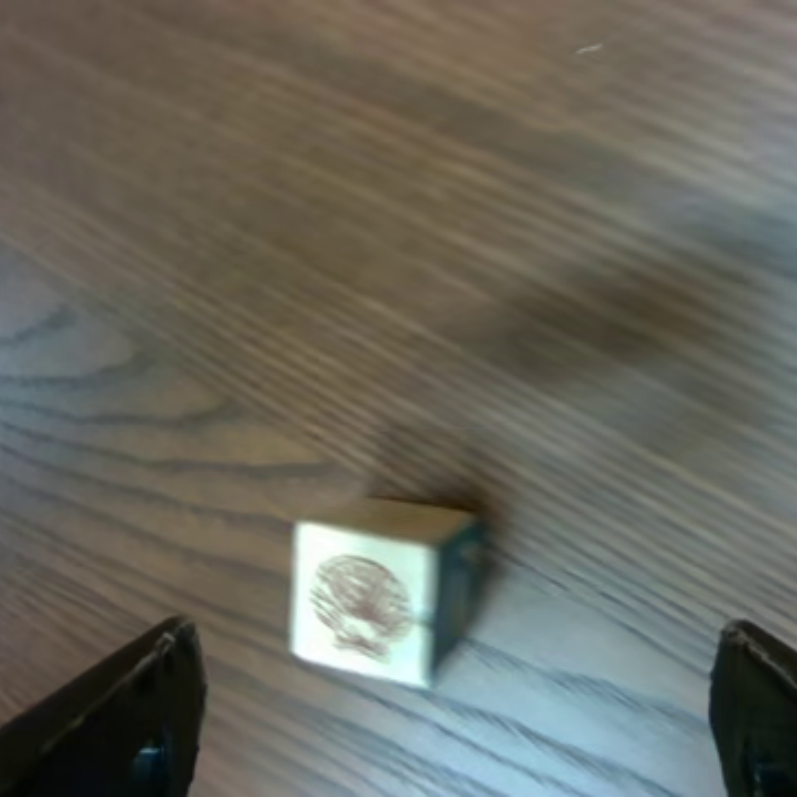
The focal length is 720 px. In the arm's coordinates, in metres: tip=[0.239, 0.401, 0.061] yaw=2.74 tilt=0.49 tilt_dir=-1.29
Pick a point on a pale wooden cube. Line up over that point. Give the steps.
Pale wooden cube: at (384, 552)
Where the gripper would land: (553, 535)
Gap right in the picture ~ -0.028 m
Gap up in the picture ~ 0.001 m
Picture right, in the arm's axes = (cos(yaw), sin(yaw)) = (cos(2.74), sin(2.74)) = (-0.920, 0.391)
Picture up, in the arm's axes = (-sin(yaw), cos(yaw)) = (-0.391, -0.920)
Move = gap right * picture right + gap up * picture up = -0.028 * (-0.920, 0.391) + 0.001 * (-0.391, -0.920) = (0.025, -0.012) m
Target = tip + move = (0.239, 0.401) + (0.025, -0.012) = (0.264, 0.389) m
Distance to move = sqrt(0.025**2 + (-0.012)**2) = 0.028 m
Lined up already (within 0.02 m)? 0.028 >= 0.02, so no
